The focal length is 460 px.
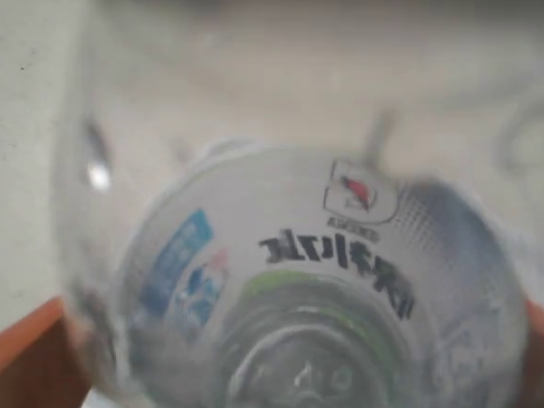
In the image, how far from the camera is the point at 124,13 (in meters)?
0.321

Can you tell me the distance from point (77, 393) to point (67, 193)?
20.6 cm

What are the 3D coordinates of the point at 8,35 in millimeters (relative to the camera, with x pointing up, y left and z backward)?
(115, 179, -316)

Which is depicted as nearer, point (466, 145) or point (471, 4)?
point (466, 145)

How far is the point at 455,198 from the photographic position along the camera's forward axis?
0.807ft

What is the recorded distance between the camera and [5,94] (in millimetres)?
293

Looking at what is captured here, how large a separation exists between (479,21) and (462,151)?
10.3 cm

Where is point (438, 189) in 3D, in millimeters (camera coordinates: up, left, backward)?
(8, -90, -249)

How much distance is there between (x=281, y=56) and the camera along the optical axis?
11.74 inches

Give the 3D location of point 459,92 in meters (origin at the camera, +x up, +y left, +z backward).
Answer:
(0.068, -0.113, -0.277)

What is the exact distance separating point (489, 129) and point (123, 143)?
213 millimetres

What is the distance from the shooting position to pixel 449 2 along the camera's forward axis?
311mm

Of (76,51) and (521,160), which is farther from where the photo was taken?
(76,51)

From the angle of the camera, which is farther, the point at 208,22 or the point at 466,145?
the point at 208,22

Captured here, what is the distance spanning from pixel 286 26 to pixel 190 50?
0.218ft

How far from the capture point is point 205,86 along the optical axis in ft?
0.955

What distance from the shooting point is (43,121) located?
0.282 metres

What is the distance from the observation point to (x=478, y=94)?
0.906 feet

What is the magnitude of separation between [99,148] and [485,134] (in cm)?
22.4

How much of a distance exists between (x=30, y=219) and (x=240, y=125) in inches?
4.96

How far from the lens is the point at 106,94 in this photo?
0.955 ft
